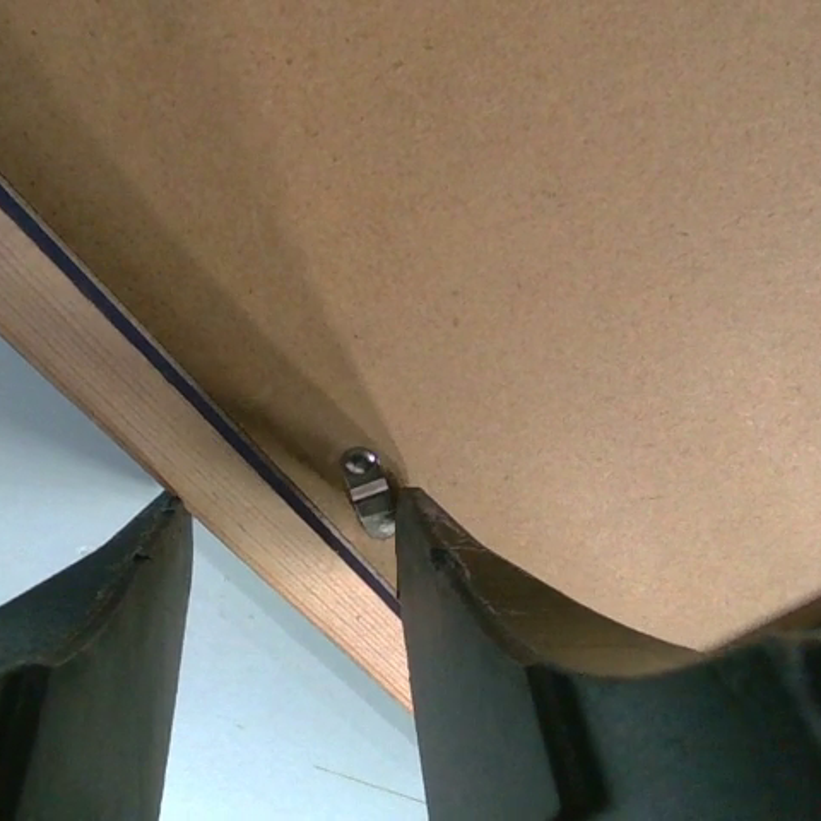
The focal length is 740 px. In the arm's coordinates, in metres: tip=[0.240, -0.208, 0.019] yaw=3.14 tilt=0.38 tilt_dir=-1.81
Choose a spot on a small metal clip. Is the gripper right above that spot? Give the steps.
Small metal clip: at (366, 483)
Where the gripper would land: (296, 505)
Offset right in the picture: about 0.014 m
Offset up in the picture: about 0.001 m
Picture right, in the arm's axes = (cos(yaw), sin(yaw)) = (cos(3.14), sin(3.14)) = (-1.000, 0.002)
Picture up, in the arm's axes = (-sin(yaw), cos(yaw)) = (-0.002, -1.000)
Move = offset right * picture right + offset up * picture up = 0.014 * (-1.000, 0.002) + 0.001 * (-0.002, -1.000) = (-0.014, -0.001) m
Goal = tip + move = (0.240, -0.208) + (-0.014, -0.001) = (0.226, -0.209) m
Distance to move = sqrt((-0.014)^2 + (-0.001)^2) = 0.014 m
Lined up (within 0.02 m)? 0.014 < 0.02, so yes
